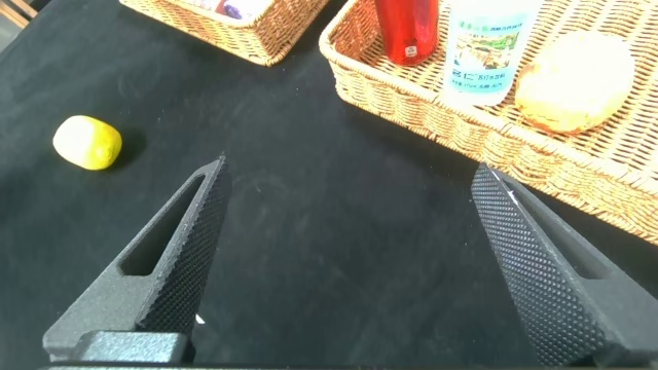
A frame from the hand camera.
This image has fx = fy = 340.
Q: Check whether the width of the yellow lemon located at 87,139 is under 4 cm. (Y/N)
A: N
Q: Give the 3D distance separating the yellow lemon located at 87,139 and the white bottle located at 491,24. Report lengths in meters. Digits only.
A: 0.439
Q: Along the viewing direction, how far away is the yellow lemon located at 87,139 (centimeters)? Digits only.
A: 39.8
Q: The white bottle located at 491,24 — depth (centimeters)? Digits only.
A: 22.6
